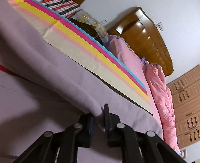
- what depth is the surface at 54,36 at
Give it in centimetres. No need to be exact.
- Roughly 24 centimetres from the viewpoint.
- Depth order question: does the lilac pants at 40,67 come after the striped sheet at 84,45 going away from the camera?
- no
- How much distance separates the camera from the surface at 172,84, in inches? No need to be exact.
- Looks like 98 inches.
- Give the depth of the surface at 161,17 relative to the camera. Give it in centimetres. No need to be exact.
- I'd say 110 centimetres.
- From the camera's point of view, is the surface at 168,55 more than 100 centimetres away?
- yes
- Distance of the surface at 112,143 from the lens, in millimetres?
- The camera is 61 millimetres from the surface at 112,143.
